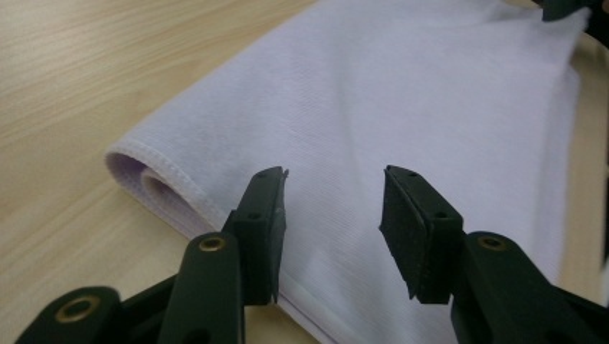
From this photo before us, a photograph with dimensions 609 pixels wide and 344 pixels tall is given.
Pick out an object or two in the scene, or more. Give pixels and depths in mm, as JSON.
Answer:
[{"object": "towel", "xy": [401, 108], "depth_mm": 219}]

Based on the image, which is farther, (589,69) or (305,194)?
(589,69)

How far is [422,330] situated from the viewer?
12.6 cm

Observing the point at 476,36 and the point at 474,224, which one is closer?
the point at 474,224

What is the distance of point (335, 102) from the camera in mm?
197

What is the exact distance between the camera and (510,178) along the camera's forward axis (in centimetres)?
21.0

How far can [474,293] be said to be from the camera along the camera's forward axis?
0.203ft

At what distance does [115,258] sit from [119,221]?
0.016m

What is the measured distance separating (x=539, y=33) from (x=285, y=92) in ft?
0.918

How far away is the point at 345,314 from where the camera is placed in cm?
11.9

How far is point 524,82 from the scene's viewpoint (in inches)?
10.55

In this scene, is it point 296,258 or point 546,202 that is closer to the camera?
point 296,258

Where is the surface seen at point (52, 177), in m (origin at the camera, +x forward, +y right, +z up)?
(0.133, -0.109, -0.002)

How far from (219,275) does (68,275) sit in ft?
0.308

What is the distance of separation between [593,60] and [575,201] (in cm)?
22.4

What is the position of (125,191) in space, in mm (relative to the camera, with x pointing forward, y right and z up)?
(136, -79, -8)

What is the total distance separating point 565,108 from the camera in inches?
10.75

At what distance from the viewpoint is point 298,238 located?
13.9cm
